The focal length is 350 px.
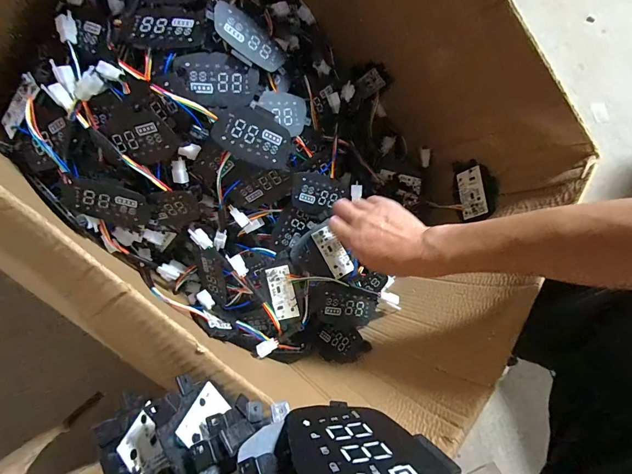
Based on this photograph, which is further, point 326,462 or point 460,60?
point 460,60

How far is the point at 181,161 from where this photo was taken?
48.0 cm

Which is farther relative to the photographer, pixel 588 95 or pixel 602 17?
pixel 602 17

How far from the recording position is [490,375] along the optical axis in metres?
0.366

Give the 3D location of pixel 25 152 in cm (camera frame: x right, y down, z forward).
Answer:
(-38.8, -11.2, 46.7)

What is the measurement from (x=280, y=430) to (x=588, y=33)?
137.5cm

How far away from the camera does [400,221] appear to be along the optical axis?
0.433m

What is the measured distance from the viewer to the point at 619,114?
0.921 metres

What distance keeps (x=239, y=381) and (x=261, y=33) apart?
0.435 metres

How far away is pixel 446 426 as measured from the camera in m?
0.349

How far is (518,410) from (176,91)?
810 millimetres

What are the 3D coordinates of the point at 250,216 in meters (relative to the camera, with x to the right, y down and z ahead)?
(-0.104, -0.032, 0.553)

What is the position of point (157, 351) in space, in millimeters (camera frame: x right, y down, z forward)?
(-115, 83, 254)

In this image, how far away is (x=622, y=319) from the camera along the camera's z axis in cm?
35.8

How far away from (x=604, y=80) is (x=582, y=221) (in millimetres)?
956

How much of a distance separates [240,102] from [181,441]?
399 mm

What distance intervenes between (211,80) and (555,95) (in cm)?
42.3

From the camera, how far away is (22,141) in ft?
1.500

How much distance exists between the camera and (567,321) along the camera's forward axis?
1.319ft

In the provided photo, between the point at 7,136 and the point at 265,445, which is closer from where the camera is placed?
the point at 265,445

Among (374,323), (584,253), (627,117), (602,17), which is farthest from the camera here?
(602,17)

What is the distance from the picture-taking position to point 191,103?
0.441 metres

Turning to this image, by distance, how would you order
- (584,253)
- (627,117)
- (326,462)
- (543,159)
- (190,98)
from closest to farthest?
(326,462)
(584,253)
(190,98)
(543,159)
(627,117)
